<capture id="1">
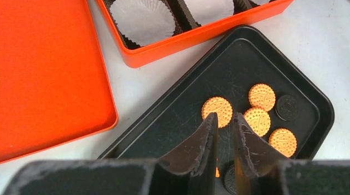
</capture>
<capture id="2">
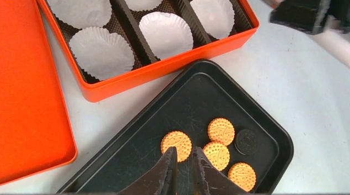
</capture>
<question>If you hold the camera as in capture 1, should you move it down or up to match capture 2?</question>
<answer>up</answer>
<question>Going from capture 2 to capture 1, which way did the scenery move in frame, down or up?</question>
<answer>up</answer>
